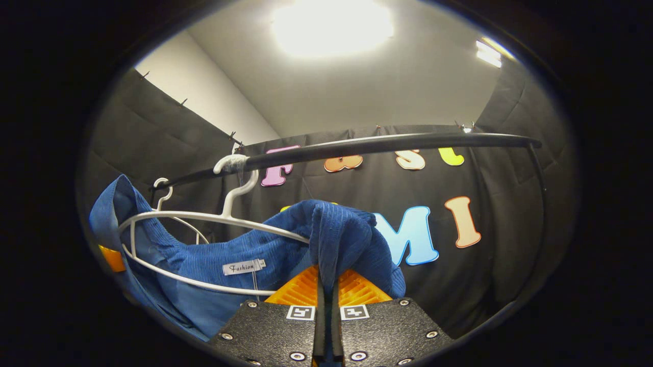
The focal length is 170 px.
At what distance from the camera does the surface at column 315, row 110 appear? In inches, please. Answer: ~88.6 in
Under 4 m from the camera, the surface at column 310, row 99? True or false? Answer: True
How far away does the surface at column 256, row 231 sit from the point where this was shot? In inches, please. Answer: ~7.3 in
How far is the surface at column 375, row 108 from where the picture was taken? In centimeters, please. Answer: ~208.5 cm
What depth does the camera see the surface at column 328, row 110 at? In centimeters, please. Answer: ~223.3 cm
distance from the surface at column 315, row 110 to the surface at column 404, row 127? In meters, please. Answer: ~1.658 m
